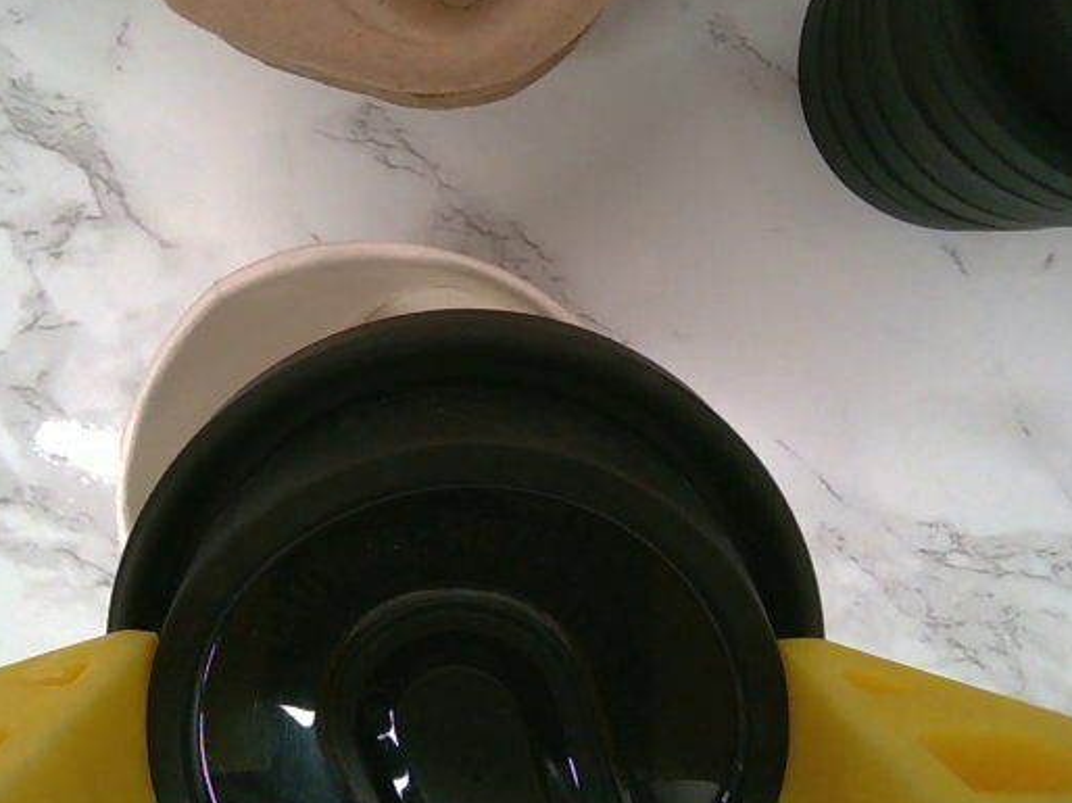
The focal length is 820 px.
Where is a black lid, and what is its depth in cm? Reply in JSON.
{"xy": [482, 605], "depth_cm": 8.3}
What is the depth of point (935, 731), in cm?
6.9
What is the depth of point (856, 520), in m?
0.232
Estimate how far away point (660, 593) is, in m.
0.084
